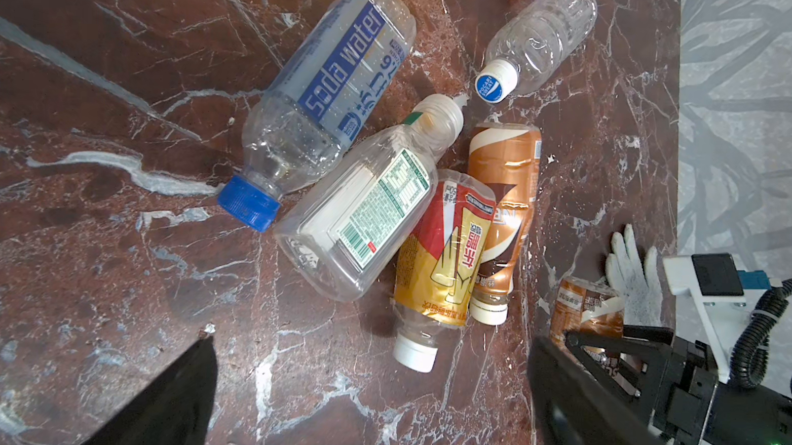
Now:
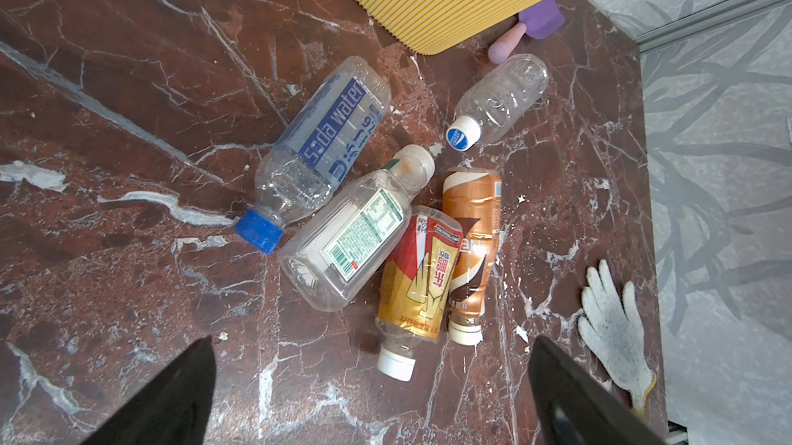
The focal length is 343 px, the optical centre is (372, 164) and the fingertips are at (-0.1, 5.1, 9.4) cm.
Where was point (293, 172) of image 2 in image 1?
[291, 128]
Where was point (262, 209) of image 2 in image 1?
[252, 175]
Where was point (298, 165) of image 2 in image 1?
[297, 119]
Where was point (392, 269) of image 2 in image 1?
[413, 244]
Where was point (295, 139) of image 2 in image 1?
[294, 83]
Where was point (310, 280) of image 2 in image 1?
[314, 261]
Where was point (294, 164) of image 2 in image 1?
[293, 117]
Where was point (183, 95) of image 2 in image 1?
[140, 22]
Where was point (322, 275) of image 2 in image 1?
[331, 261]
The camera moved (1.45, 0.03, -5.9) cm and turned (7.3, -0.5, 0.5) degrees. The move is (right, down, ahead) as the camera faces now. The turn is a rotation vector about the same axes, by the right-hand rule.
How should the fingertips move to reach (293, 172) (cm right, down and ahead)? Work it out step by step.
In image 1: (291, 128)
Lens distortion: small
With the camera's turn undone = (291, 128) rotated by (-7.3, 0.5, -0.5) degrees = (294, 173)
Disparity in x = 294 - 293 = 1 px, too small to triangulate
Depth by eye: about 24.6 cm
Right of the camera = (x - centre x) * depth / focal length = (293 - 372) * 24.6 / 343 = -5.7 cm
Down from the camera = (y - centre y) * depth / focal length = (172 - 164) * 24.6 / 343 = 0.6 cm
Offset = (right, down, depth) - fingertips = (-5.7, 0.6, 24.6) - (-0.1, 5.1, 9.4) = (-5.6, -4.5, 15.2) cm
Between the fingers? no
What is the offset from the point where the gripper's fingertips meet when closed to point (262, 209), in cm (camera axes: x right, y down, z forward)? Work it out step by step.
In image 1: (252, 175)
Lens distortion: small, but non-square pixels can throw off triangulation
Depth by eye: about 24.8 cm
Right of the camera: about -7.9 cm
Down from the camera: about 3.1 cm
Offset = (right, down, depth) - fingertips = (-7.9, 3.1, 24.8) - (-0.1, 5.1, 9.4) = (-7.8, -2.0, 15.4) cm
Between the fingers? no
